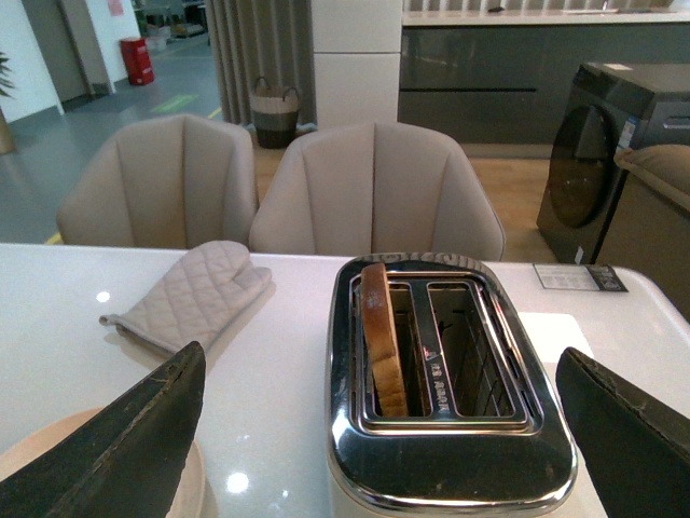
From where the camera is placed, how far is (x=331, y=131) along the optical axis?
3.019ft

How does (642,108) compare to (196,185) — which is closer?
(196,185)

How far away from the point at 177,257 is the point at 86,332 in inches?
8.72

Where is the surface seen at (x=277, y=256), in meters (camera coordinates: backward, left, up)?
(-0.800, 0.125, 0.014)

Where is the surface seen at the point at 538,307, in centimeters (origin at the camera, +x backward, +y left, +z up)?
(-66.3, -30.0, -6.7)

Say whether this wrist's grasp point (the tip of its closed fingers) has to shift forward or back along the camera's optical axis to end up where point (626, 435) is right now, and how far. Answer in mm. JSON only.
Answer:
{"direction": "back", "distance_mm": 22}

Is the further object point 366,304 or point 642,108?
point 642,108

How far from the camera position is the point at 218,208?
97.4 cm

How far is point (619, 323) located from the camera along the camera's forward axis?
2.079 feet

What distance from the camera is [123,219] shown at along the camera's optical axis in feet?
3.338

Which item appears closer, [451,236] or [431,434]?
[431,434]

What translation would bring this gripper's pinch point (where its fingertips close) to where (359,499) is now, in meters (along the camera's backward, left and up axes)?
(-0.142, -0.001, -0.111)

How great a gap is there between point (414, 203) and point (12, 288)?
751 mm

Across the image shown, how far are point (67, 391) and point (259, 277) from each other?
0.976ft

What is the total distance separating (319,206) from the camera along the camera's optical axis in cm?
91.7

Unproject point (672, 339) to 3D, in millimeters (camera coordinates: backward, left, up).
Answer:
(-607, -467, -108)

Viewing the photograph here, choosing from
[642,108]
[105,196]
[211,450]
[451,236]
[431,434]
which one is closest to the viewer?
[431,434]

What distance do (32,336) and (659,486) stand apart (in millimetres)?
744

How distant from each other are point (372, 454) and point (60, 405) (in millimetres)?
446

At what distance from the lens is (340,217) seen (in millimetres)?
929

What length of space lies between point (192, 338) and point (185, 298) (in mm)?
101

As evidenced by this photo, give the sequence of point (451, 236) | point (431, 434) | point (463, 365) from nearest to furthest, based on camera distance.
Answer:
point (431, 434), point (463, 365), point (451, 236)

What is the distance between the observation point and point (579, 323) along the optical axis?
633mm

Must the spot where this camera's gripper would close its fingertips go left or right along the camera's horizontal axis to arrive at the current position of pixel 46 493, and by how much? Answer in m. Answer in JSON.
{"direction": "left", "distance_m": 0.049}

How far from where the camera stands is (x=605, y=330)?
0.621 meters

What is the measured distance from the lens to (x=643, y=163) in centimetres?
140.9

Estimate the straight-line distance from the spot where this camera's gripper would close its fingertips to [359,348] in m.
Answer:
0.232
